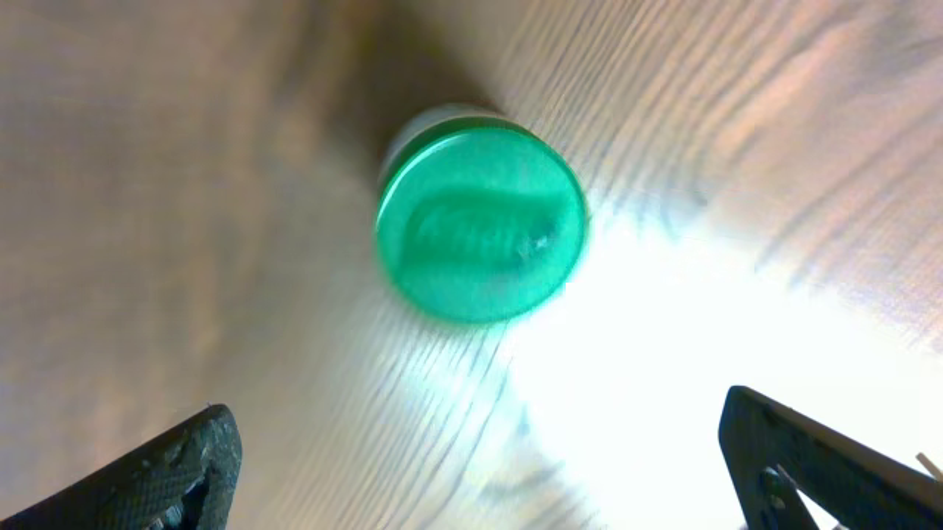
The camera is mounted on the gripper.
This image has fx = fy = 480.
how much do we translate the arm in the plane perpendicular to the gripper's axis to target the bottle near (x=479, y=221) -> right by 0.3cm / up by 2.1cm
